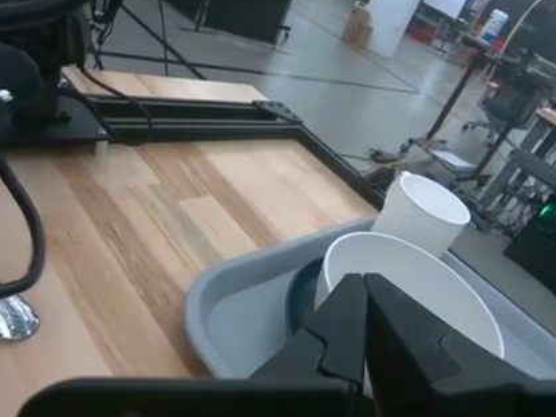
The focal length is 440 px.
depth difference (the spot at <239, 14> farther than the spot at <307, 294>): 361.6 cm.
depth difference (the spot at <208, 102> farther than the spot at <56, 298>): 31.4 cm.
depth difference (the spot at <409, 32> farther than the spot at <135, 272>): 476.5 cm.
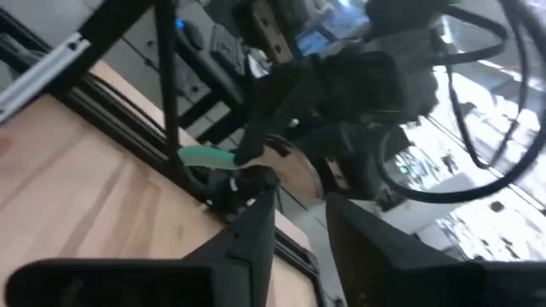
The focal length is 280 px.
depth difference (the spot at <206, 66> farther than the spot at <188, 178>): 36.3 cm.
